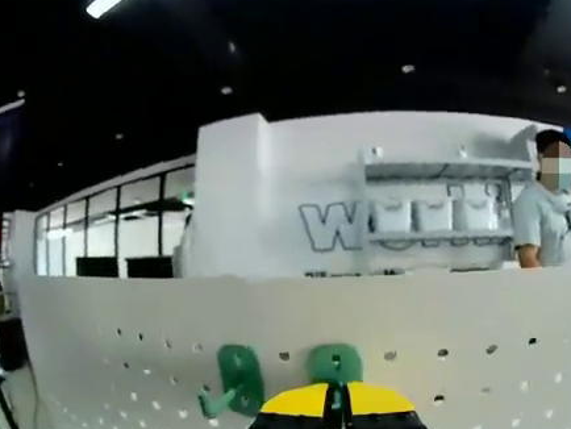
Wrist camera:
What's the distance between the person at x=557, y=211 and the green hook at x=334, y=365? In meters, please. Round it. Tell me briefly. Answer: That's roughly 1.39 meters.
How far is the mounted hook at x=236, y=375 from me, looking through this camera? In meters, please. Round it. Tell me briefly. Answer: Close to 0.13 meters.
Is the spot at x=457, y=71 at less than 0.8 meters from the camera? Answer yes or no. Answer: No
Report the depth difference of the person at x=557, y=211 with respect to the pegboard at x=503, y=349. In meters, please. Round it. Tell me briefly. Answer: 0.73 meters, approximately.
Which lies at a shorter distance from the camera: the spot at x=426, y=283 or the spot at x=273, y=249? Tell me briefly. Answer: It's the spot at x=426, y=283.
